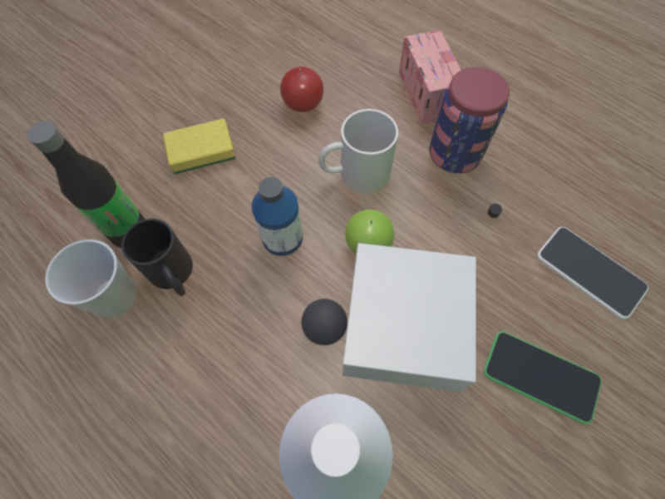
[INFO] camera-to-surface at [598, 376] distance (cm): 59.7
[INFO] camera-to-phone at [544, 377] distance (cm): 59.7
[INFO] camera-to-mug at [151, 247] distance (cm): 66.3
